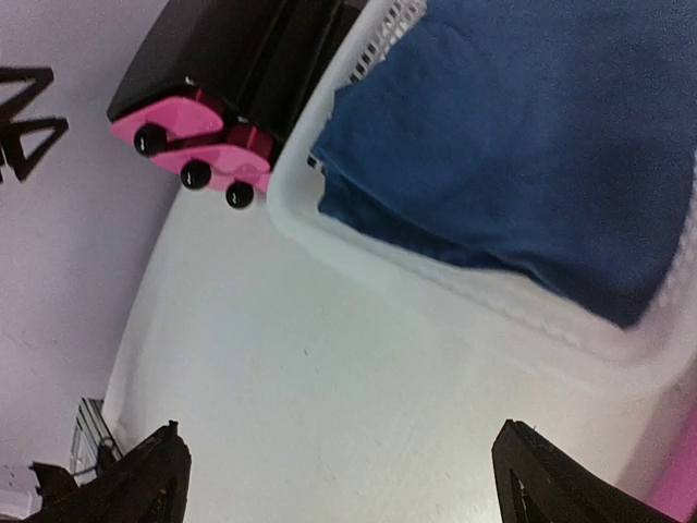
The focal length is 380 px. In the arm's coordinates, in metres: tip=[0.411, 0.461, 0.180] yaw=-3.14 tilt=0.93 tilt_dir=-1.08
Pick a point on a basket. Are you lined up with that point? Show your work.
Basket: pixel (490, 294)
Going straight down, the gripper lands at: (480, 406)
Gap right in the picture ~ 0.028 m
Gap up in the picture ~ 0.058 m
Picture right, in the arm's axes = (cos(yaw), sin(yaw)) = (cos(-3.14), sin(-3.14)) = (-1.000, -0.002)
Picture up, in the arm's axes = (-sin(yaw), cos(yaw)) = (0.002, -1.000)
Move = gap right * picture right + gap up * picture up = 0.028 * (-1.000, -0.002) + 0.058 * (0.002, -1.000) = (-0.028, -0.058) m
Goal = tip + move = (0.411, 0.461) + (-0.028, -0.058) = (0.383, 0.403) m
Distance to move = sqrt((-0.028)**2 + (-0.058)**2) = 0.064 m
Lined up (within 0.02 m)? 0.064 >= 0.02, so no
